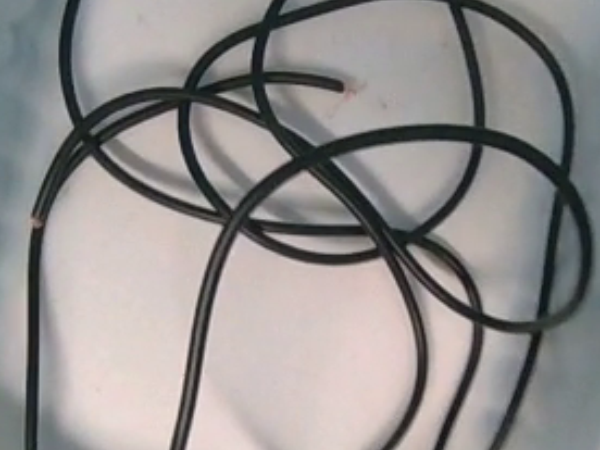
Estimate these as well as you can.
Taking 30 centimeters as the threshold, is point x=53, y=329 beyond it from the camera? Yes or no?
No.
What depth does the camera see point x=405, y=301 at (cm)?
Around 23.5 centimeters.
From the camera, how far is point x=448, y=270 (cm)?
Around 24.0 centimeters.
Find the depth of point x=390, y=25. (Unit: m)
Around 0.242 meters.
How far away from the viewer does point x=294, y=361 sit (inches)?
Around 9.3 inches.
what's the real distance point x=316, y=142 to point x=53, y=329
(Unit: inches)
Around 3.5 inches.
